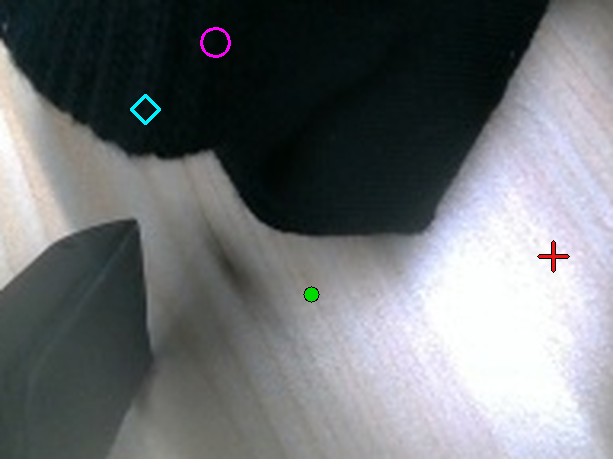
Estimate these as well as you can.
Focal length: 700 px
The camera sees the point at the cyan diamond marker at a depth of 62 millimetres.
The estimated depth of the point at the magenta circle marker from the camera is 63 millimetres.
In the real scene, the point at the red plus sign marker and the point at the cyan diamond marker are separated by 70 millimetres, point to point.
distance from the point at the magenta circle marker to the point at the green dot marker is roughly 53 millimetres
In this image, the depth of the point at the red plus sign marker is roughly 106 millimetres.
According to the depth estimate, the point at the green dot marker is 107 millimetres from the camera.
